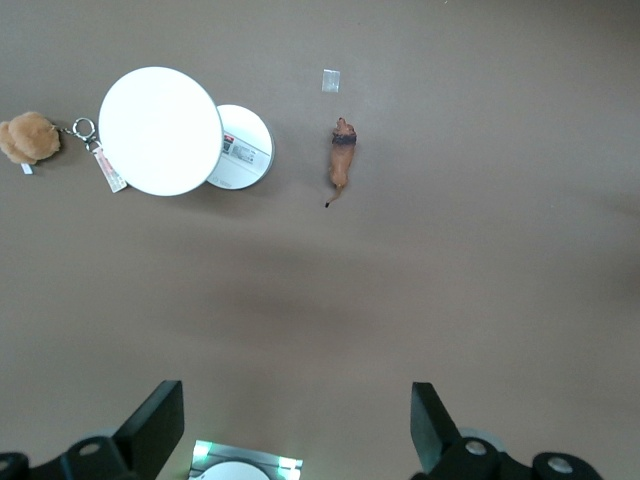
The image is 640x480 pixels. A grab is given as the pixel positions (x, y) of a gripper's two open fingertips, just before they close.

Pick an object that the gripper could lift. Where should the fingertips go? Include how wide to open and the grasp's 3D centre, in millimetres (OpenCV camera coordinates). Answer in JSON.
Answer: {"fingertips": [[324, 154], [360, 155]], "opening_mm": 50, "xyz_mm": [27, -127, 552]}

